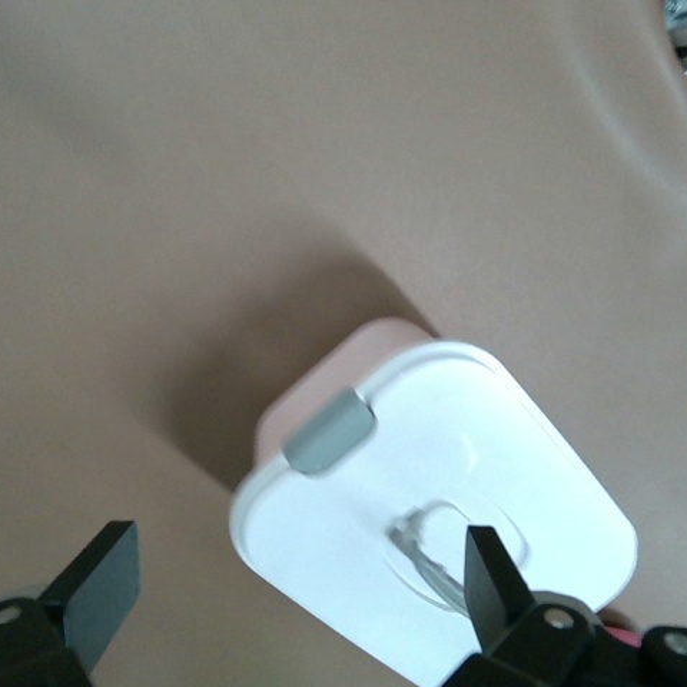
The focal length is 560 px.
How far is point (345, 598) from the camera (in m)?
0.44
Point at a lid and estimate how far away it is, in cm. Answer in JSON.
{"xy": [354, 521], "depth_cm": 41.6}
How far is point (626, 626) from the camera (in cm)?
69.9
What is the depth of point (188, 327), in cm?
47.0
